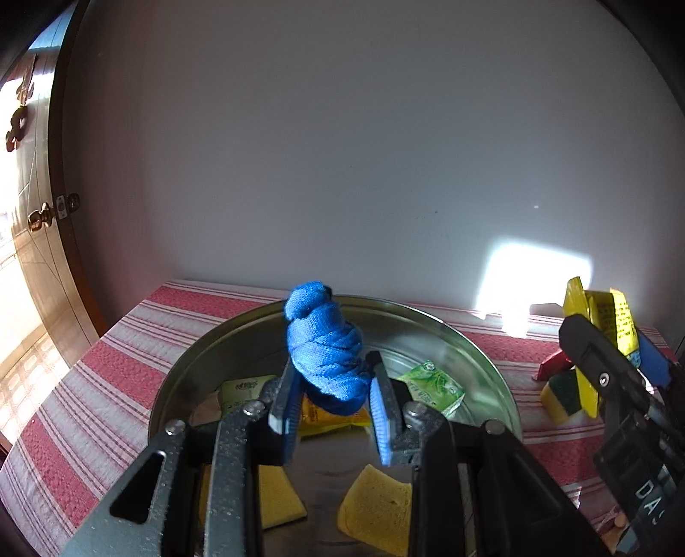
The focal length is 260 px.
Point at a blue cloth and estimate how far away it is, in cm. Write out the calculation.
Pixel: (324, 345)
Edge pixels: (291, 360), (361, 338)
Apparent size = √((361 - 291)² + (360 - 338)²) = 73 px
Real size ≈ 3.0 cm
Distance = focal length × real size / apparent size = 260 × 3.0 / 73 = 10.7 cm
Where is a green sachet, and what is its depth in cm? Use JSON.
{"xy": [429, 384], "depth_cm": 20.6}
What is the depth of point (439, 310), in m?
0.366
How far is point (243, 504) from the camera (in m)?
0.042
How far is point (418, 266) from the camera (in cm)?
36.4
